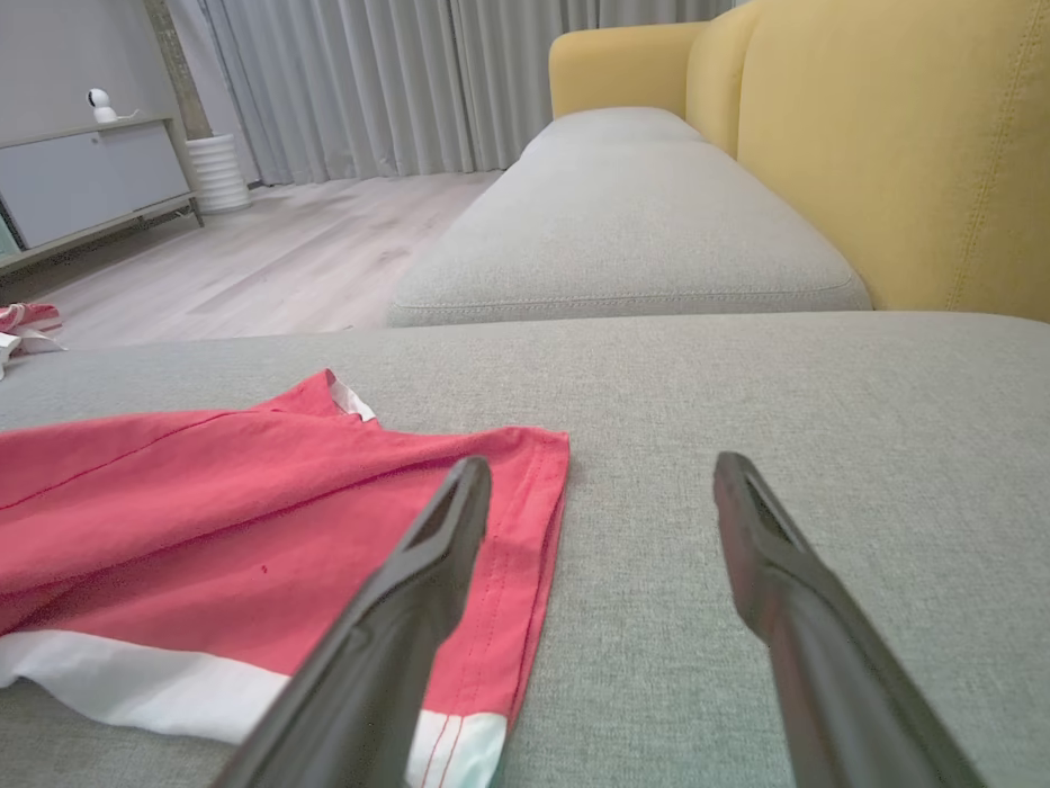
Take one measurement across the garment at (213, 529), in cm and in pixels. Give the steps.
True span ≈ 11.7 cm
Edges: (191, 734), (226, 411)
Span in pixels = √((226 - 191)² + (734 - 411)²) = 325 px
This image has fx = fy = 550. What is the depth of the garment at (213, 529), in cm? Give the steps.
Distance = focal length · true span / span in pixels = 550 · 11.7 / 325 = 19.8 cm
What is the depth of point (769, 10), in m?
1.201
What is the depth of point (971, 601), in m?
0.191
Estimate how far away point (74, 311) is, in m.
1.737
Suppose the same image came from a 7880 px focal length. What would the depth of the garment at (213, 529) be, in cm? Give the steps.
Distance = focal length · true span / span in pixels = 7880 · 11.7 / 325 = 283.7 cm
